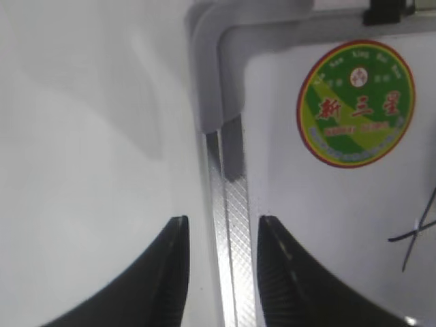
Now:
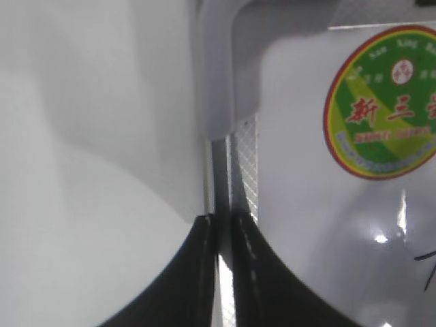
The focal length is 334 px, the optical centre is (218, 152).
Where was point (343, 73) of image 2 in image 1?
[310, 79]
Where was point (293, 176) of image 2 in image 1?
[275, 164]
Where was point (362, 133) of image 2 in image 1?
[330, 127]
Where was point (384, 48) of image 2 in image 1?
[341, 59]
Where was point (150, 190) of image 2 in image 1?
[157, 176]
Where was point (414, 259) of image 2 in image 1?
[388, 240]
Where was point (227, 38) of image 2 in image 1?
[217, 52]
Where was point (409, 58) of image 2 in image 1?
[363, 66]
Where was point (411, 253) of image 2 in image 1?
[384, 235]
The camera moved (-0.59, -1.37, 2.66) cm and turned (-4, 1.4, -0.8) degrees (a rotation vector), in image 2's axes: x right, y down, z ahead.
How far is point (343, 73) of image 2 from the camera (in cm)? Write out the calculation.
In image 1: (310, 79)
Lens distortion: small
With the camera's turn undone = (310, 79) rotated by (4, -1.4, 0.8) degrees = (304, 56)
Disparity in x = 304 − 343 = -39 px
Pixels from centre = 304 − 218 = 86 px
Depth = (focal length × move right − pixels from centre × move ahead) / disparity = (334 × (-0.59) − 86 × 2.66) / (-39) = (-197.06 − 228.76) / (-39) = -425.82 / (-39) = 10.9 cm
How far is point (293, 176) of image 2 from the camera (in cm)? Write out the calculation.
In image 1: (275, 164)
Lens distortion: small
With the camera's turn undone = (275, 164) rotated by (4, -1.4, 0.8) degrees = (267, 141)
Disparity in y = 141 − 176 = -35 px
Pixels from centre = 141 − 152 = -11 px
Depth = (focal length × move down − pixels from centre × move ahead) / disparity = (334 × (-1.37) − (-11) × 2.66) / (-35) = (-457.58 − (-29.26)) / (-35) = -428.32 / (-35) = 12.2 cm
